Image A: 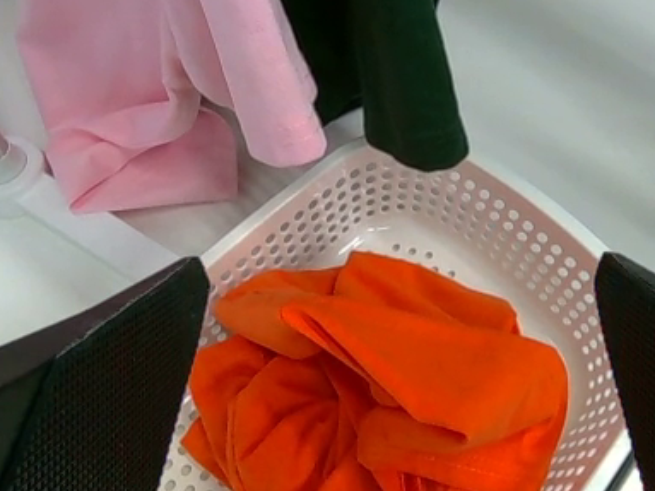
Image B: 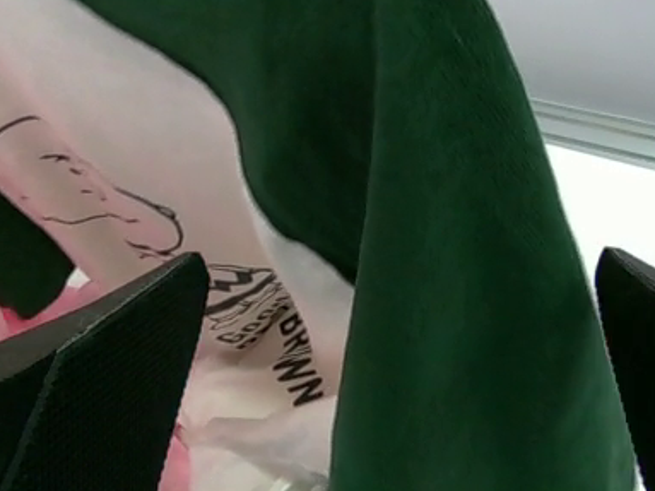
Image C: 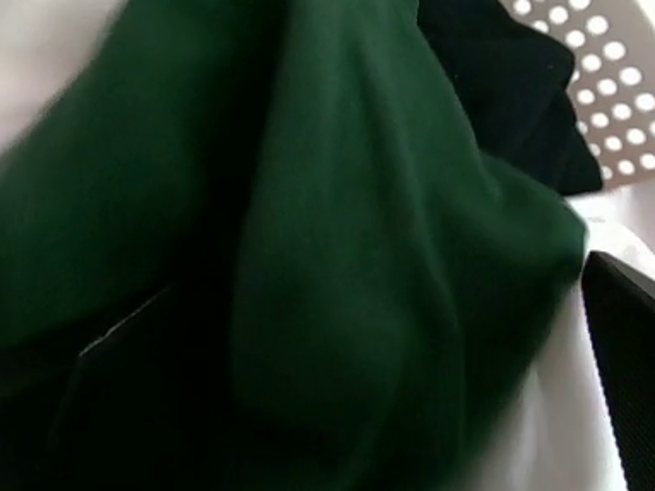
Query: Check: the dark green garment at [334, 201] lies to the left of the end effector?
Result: yep
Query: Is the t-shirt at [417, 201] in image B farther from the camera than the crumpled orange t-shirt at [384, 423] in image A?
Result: nope
